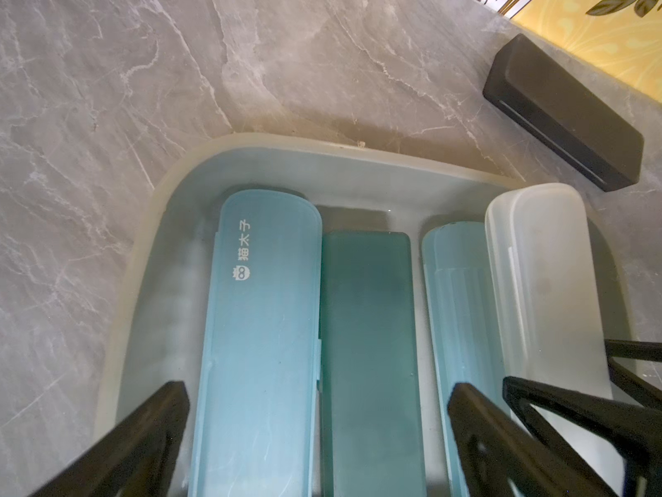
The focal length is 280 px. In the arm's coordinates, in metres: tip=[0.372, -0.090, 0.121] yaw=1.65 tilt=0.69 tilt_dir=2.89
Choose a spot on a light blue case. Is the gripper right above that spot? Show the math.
Light blue case: pixel (262, 322)
Going straight down, the gripper lands at: (277, 349)
Error right in the image ≈ -0.010 m
Error up in the image ≈ 0.017 m
Image right, in the arm's axes = (cos(yaw), sin(yaw)) = (cos(1.65), sin(1.65)) = (-0.079, 0.997)
Image up, in the arm's axes = (-sin(yaw), cos(yaw)) = (-0.997, -0.079)
Move = error right × image right + error up × image up = -0.010 × (-0.079, 0.997) + 0.017 × (-0.997, -0.079) = (-0.016, -0.011) m
Goal = tip + move = (0.372, -0.090) + (-0.016, -0.011) = (0.356, -0.101) m
Length of the move = √((-0.016)² + (-0.011)²) = 0.019 m
Lined up (within 0.02 m)? 0.019 < 0.02, so yes
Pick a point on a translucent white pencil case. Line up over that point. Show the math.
Translucent white pencil case: pixel (537, 266)
Going straight down, the gripper lands at: (277, 349)
Error right in the image ≈ 0.159 m
Error up in the image ≈ 0.049 m
Image right, in the arm's axes = (cos(yaw), sin(yaw)) = (cos(1.65), sin(1.65)) = (-0.079, 0.997)
Image up, in the arm's axes = (-sin(yaw), cos(yaw)) = (-0.997, -0.079)
Move = error right × image right + error up × image up = 0.159 × (-0.079, 0.997) + 0.049 × (-0.997, -0.079) = (-0.061, 0.155) m
Goal = tip + move = (0.372, -0.090) + (-0.061, 0.155) = (0.311, 0.065) m
Length of the move = √((-0.061)² + 0.155²) = 0.167 m
Lined up before the move (within 0.02 m)? 0.167 ≥ 0.02, so no
